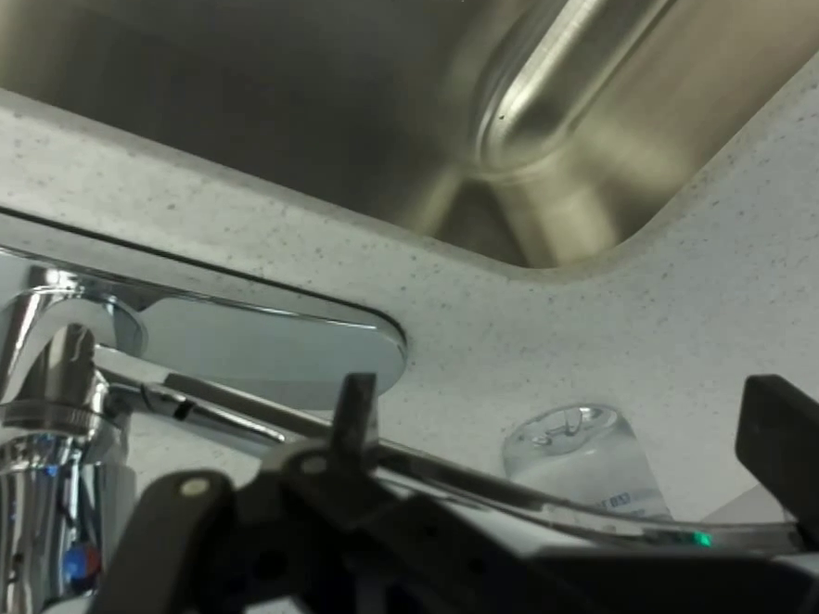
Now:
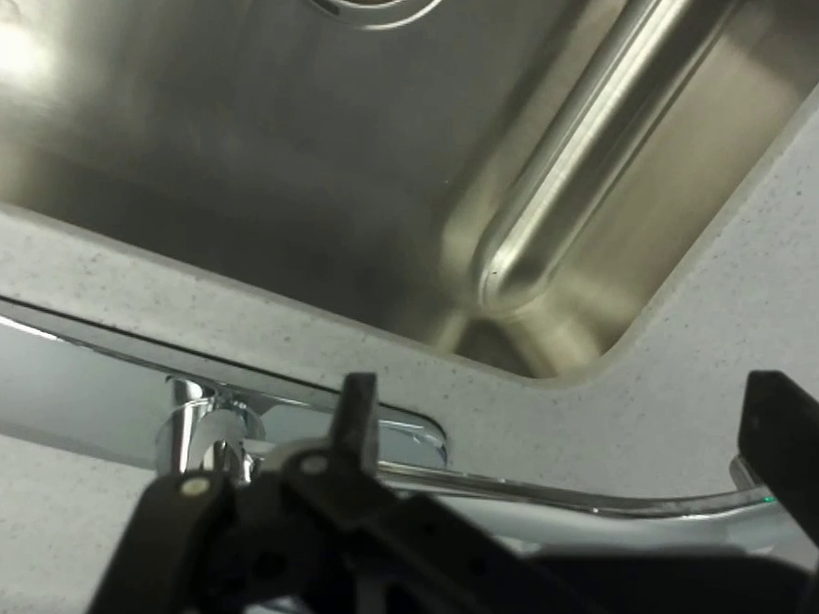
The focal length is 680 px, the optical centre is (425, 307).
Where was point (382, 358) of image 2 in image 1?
[311, 238]
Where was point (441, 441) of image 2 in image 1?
[399, 342]
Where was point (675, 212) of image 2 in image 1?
[753, 47]
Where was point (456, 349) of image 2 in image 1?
[441, 223]
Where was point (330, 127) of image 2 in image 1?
out of view
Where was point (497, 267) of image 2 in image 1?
[505, 110]
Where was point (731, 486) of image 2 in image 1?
hidden
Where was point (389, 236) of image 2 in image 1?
[364, 59]
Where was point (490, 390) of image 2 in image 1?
[463, 283]
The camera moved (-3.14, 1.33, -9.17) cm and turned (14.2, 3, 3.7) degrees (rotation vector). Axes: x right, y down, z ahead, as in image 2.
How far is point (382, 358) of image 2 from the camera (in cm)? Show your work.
Same point in image 1: (311, 238)
Lens distortion: small
Corrected for the turn = (311, 238) rotated by (-14.2, -3, -3.7) degrees = (274, 416)
Shift in x = 274 - 382 = -108 px
Pixels from centre = 274 - 425 = -151 px
Depth = (focal length * move right - pixels from centre * move ahead) / shift = (680 * (-3.14) - (-151) * (-9.17)) / (-108) = (-2135.2 - 1384.67) / (-108) = -3519.87 / (-108) = 32.6 cm
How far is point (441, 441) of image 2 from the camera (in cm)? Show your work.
Same point in image 1: (399, 342)
Lens distortion: small
Corrected for the turn = (399, 342) rotated by (-14.2, -3, -3.7) degrees = (369, 520)
Shift in y = 520 - 441 = 79 px
Pixels from centre = 520 - 307 = 213 px
Depth = (focal length * move down - pixels from centre * move ahead) / shift = (680 * 1.33 - 213 * (-9.17)) / 79 = (904.4 - (-1953.21)) / 79 = 2857.61 / 79 = 36.2 cm
